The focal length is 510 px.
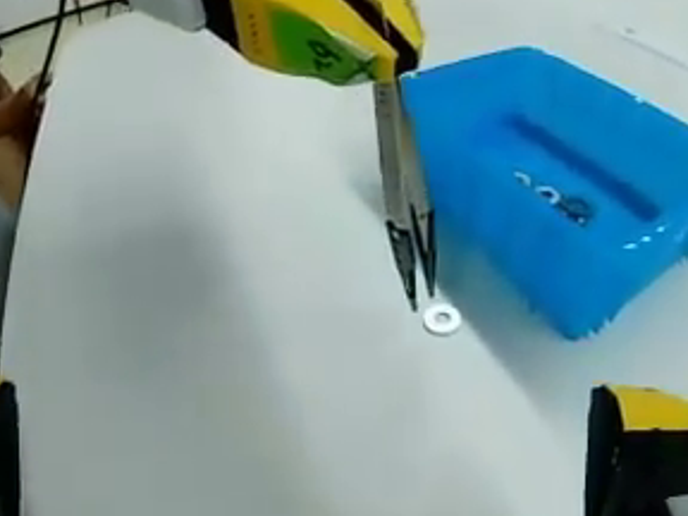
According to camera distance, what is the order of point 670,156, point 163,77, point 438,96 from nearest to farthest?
1. point 670,156
2. point 438,96
3. point 163,77

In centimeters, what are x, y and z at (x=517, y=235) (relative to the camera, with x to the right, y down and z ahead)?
(7.3, -0.8, 20.4)

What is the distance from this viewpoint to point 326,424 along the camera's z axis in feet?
0.58

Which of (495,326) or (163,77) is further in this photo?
(163,77)

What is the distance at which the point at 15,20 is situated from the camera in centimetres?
323.4

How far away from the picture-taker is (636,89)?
0.35 metres

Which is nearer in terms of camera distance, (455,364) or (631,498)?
(631,498)

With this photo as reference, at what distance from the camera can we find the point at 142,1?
0.14 metres

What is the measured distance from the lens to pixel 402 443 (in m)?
0.17

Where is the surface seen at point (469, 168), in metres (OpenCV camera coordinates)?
(0.056, -0.039, 0.218)

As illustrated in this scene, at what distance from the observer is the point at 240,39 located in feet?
0.44

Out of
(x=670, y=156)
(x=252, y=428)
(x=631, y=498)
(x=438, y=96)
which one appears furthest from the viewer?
(x=438, y=96)

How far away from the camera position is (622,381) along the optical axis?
0.579 feet

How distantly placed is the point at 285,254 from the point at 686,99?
0.35 m

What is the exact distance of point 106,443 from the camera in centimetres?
17.1

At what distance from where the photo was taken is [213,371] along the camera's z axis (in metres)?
0.20

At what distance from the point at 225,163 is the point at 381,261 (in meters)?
0.13

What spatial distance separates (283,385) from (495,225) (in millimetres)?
113

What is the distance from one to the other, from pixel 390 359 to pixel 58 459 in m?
0.14

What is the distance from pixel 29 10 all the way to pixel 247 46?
14.696 ft

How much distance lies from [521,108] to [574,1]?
0.37 m

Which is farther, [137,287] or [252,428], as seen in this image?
[137,287]

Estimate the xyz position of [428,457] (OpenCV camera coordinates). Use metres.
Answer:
(0.030, 0.070, 0.166)
